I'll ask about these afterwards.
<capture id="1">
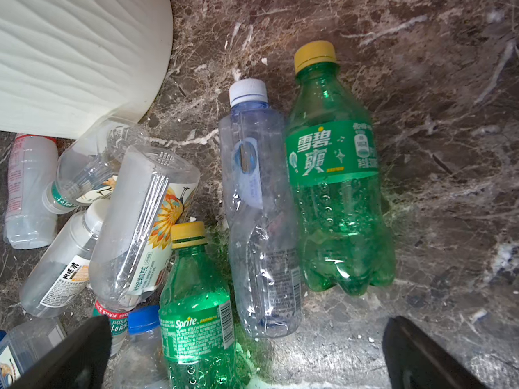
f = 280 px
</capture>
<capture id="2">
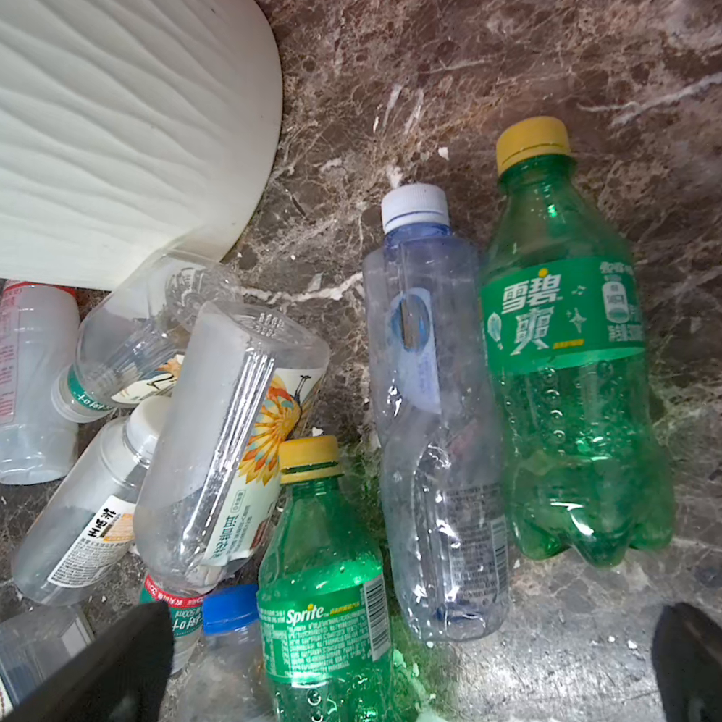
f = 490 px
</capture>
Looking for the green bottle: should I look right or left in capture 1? Right
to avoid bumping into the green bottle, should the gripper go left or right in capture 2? Left
